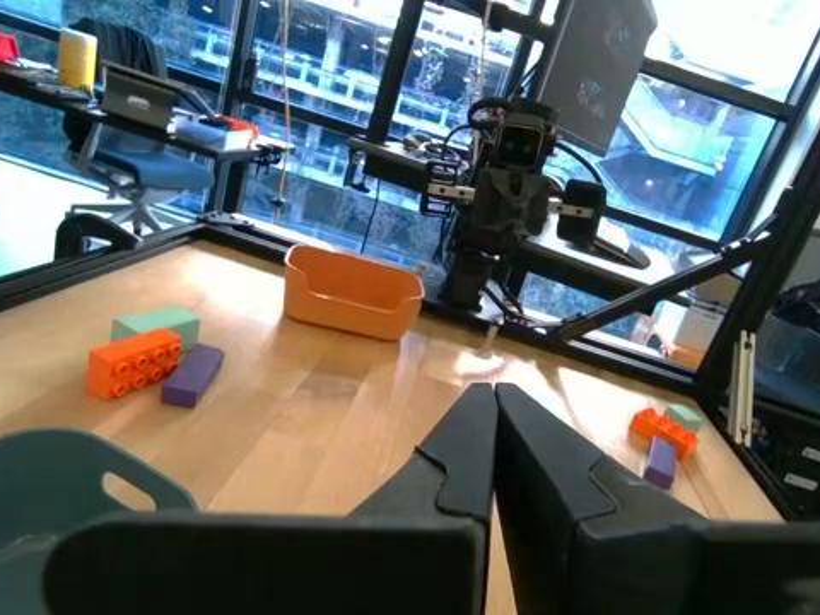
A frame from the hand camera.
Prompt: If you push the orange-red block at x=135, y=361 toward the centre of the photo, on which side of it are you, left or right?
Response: left

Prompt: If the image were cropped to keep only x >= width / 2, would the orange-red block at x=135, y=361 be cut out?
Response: yes

